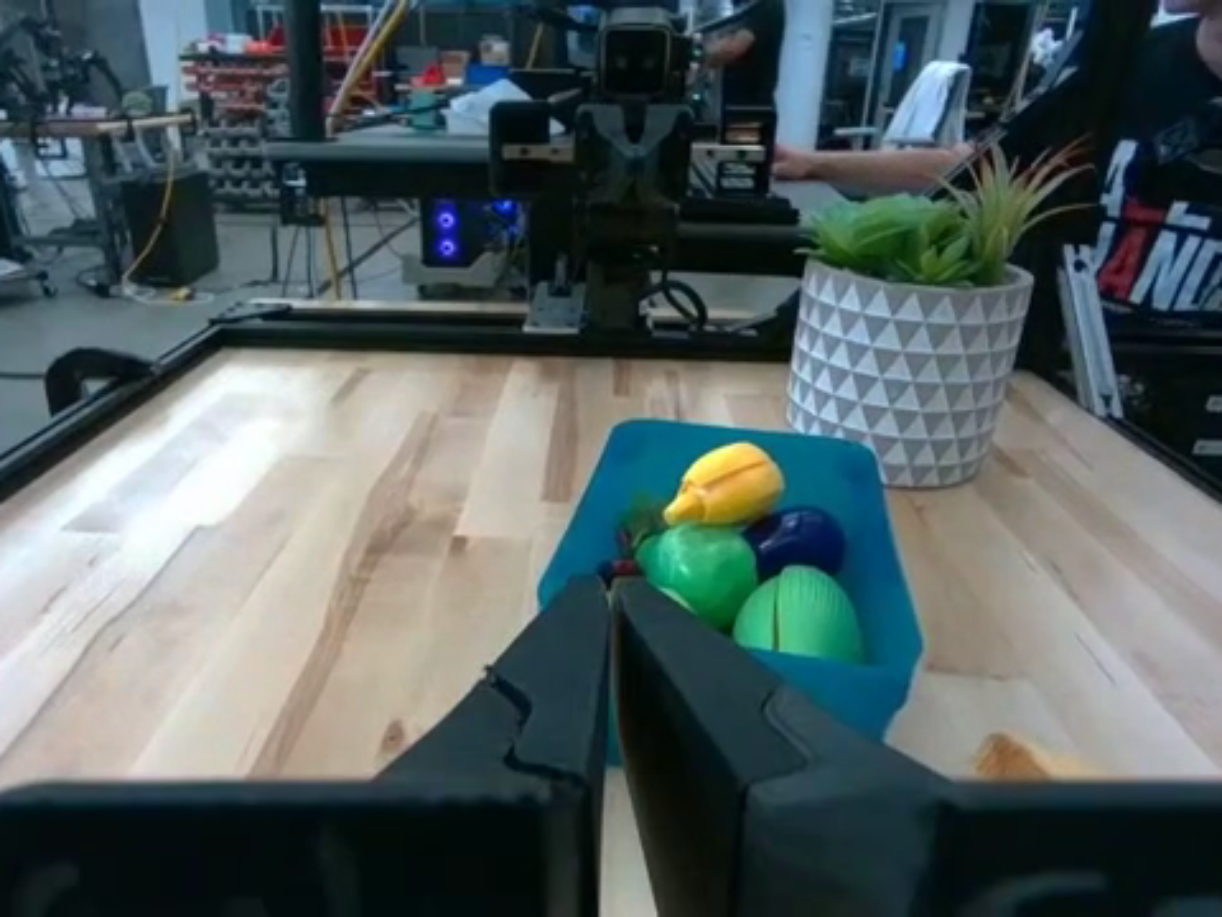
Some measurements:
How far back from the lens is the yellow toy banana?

around 0.369 metres

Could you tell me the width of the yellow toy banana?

around 0.046 metres

